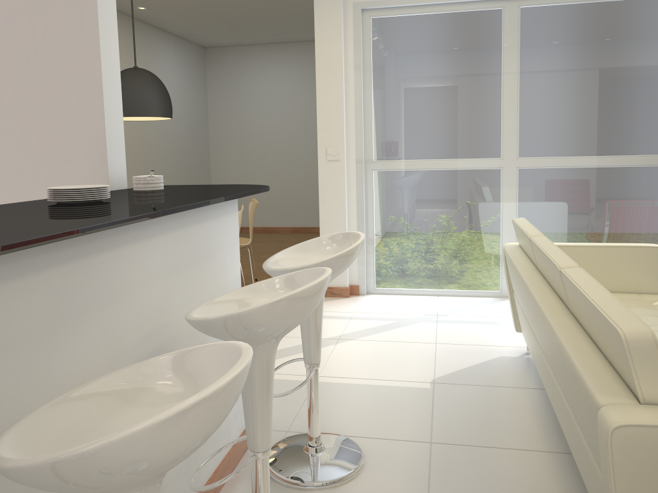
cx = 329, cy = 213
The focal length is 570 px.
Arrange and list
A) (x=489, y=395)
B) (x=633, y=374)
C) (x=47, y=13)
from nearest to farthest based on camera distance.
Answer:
1. (x=633, y=374)
2. (x=47, y=13)
3. (x=489, y=395)

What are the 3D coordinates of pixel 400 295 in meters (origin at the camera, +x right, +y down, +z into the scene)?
(0.67, 0.78, 5.38)

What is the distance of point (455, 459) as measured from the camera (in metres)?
2.52

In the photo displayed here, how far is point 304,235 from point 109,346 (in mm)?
7905

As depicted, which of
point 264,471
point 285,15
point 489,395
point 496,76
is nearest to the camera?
point 264,471

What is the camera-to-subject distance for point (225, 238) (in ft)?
7.94

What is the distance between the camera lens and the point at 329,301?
523cm

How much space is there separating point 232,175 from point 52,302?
8644mm

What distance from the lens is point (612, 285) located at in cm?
359

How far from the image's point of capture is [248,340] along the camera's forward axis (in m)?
1.60

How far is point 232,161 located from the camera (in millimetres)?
9860

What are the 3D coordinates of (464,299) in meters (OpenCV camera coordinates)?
(1.24, 0.79, 5.19)

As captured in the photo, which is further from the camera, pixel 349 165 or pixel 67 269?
pixel 349 165

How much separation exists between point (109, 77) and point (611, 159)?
4.13 m

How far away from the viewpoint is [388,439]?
8.89 ft

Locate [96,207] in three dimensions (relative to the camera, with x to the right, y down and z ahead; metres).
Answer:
(-0.73, -0.02, 1.79)

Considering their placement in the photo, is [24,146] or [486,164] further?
[486,164]

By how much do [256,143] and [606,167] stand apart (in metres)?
6.10

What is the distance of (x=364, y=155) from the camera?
531cm

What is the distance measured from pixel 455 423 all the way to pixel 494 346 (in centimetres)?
121

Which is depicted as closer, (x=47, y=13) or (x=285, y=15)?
(x=47, y=13)

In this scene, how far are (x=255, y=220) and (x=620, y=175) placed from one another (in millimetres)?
6283

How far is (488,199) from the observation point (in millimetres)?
5158
